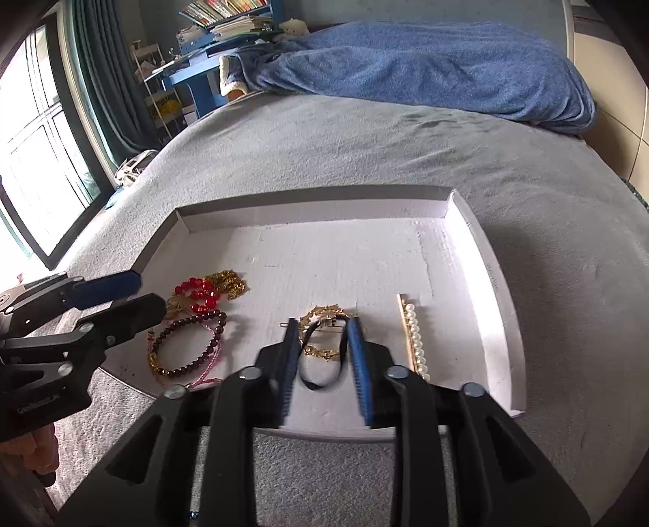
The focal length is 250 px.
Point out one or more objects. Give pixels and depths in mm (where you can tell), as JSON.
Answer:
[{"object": "gold chain", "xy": [229, 282]}, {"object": "dark bead bracelet", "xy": [191, 321]}, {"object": "window", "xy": [37, 154]}, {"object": "gold wreath brooch", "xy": [325, 314], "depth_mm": 164}, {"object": "pearl hair clip", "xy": [414, 337], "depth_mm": 147}, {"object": "red bead bracelet", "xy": [199, 296]}]

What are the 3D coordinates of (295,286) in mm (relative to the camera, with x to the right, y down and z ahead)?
(-20, 16, 192)

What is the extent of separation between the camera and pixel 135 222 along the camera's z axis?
30.8cm

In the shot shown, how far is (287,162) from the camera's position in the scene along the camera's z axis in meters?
0.351

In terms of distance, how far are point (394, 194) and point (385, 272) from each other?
7.3 cm

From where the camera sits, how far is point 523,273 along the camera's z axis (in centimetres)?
16.8

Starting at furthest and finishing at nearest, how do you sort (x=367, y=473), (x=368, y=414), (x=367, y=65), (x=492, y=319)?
(x=367, y=65)
(x=492, y=319)
(x=367, y=473)
(x=368, y=414)

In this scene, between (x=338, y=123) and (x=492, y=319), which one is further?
(x=338, y=123)

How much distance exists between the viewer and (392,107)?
21.79 inches

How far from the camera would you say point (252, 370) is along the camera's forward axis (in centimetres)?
7.8

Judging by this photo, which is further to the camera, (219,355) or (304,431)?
(219,355)

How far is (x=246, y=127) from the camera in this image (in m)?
0.524

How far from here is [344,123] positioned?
43.8cm

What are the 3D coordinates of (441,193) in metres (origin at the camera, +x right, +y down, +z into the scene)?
(0.107, -0.064, 0.198)

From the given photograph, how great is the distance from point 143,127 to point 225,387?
2181 mm

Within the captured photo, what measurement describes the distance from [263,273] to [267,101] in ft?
2.450

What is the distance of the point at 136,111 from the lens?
1.231 meters

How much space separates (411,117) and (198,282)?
518 mm
